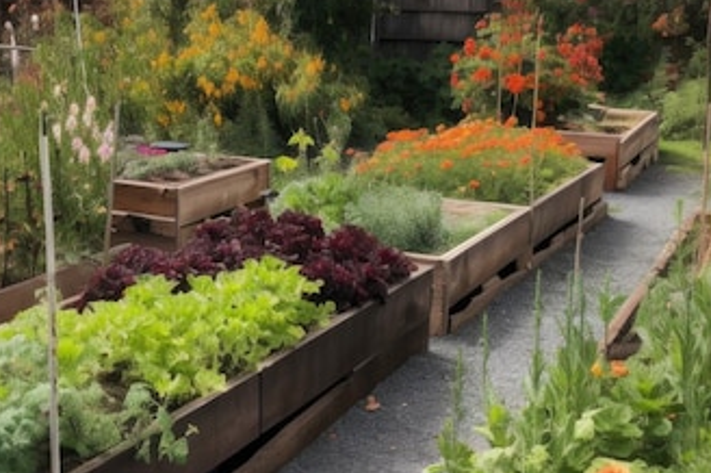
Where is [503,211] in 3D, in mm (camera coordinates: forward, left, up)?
(5916, -768, 129)

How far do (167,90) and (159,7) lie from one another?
85.5 inches

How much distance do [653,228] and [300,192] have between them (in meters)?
2.56

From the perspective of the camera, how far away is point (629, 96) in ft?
35.5

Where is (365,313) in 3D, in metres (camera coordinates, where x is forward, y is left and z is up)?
(4.10, -0.03, -0.28)

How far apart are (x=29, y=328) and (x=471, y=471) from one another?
156 cm

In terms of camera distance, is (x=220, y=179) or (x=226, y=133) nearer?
(x=220, y=179)

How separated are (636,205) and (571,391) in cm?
539

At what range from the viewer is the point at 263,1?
31.7 ft

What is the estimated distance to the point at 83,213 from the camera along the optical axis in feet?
16.5

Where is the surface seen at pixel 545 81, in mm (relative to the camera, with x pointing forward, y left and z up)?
(8359, -1384, 1134)

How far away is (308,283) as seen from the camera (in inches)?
148

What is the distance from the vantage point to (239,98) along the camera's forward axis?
8427 millimetres

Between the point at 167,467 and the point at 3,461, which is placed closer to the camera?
the point at 3,461

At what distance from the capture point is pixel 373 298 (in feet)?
13.7

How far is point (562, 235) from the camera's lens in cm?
653

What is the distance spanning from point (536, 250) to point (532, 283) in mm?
271

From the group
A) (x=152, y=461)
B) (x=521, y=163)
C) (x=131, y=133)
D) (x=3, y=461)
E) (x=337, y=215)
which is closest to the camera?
(x=3, y=461)

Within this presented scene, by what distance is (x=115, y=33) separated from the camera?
9.37 meters

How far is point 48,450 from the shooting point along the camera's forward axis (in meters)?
2.69

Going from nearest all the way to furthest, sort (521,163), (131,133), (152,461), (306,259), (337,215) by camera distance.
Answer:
(152,461), (306,259), (337,215), (521,163), (131,133)

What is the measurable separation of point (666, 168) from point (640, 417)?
683 centimetres
